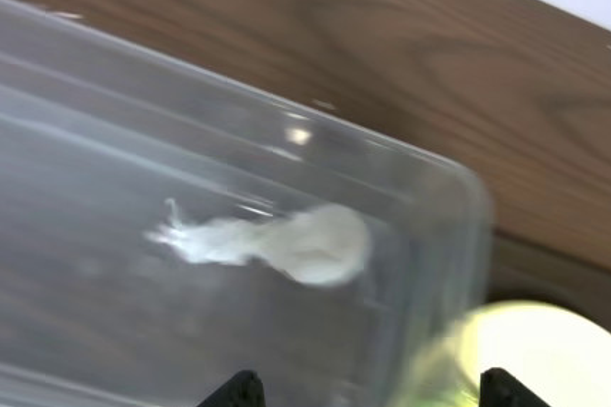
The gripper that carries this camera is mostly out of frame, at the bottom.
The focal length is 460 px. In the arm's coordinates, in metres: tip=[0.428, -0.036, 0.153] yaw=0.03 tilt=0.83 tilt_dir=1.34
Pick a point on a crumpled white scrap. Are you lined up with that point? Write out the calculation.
Crumpled white scrap: pixel (293, 244)
Spot straight below the gripper: (281, 392)
Offset right in the image ≈ 0.000 m
Offset up in the image ≈ 0.077 m
Image right, in the arm's axes = (cos(yaw), sin(yaw)) = (cos(0.03), sin(0.03)) = (1.000, 0.030)
Image up, in the arm's axes = (-sin(yaw), cos(yaw)) = (-0.030, 1.000)
Move = offset right × image right + offset up × image up = 0.000 × (1.000, 0.030) + 0.077 × (-0.030, 1.000) = (-0.002, 0.077) m
New position = tip + move = (0.428, -0.036) + (-0.002, 0.077) = (0.426, 0.041) m
Length of the move = √((-0.002)² + 0.077²) = 0.077 m
Lined up (within 0.02 m)? 0.077 ≥ 0.02, so no
